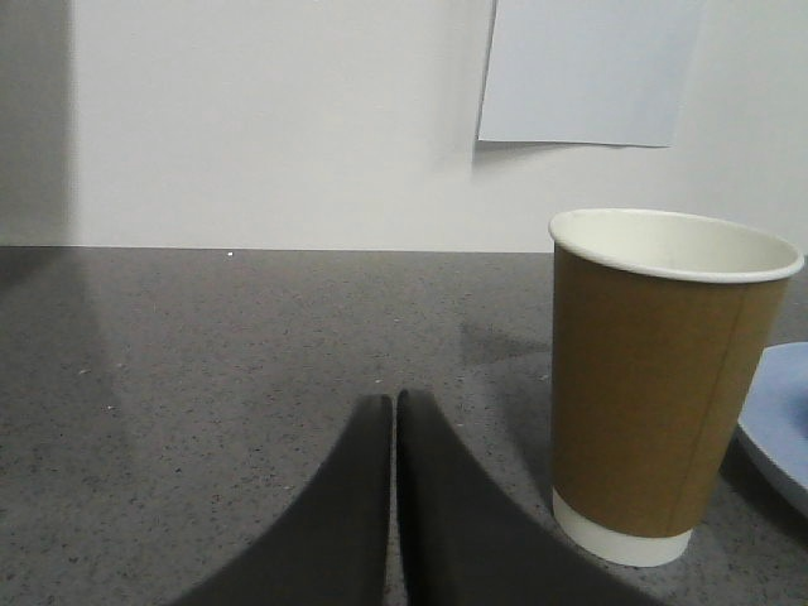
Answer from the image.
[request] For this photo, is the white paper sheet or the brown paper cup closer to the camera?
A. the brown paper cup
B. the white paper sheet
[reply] A. the brown paper cup
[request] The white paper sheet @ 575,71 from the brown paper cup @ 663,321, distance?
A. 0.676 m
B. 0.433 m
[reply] B. 0.433 m
